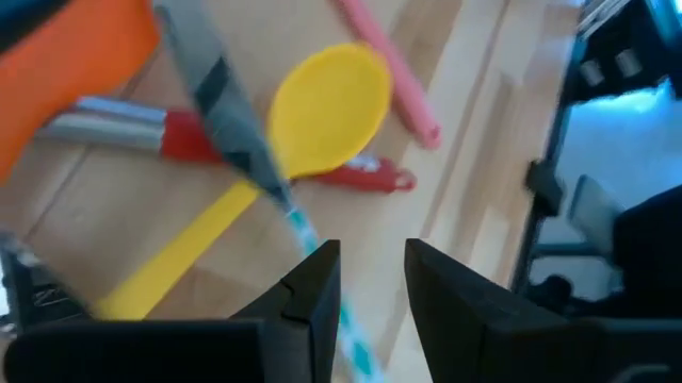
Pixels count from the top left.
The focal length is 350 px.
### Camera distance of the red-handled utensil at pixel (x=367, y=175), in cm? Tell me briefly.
17.1 cm from the camera.

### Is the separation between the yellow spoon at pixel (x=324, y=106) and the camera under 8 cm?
No

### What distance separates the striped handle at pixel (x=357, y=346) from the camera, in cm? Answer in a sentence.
Its depth is about 17.1 cm.

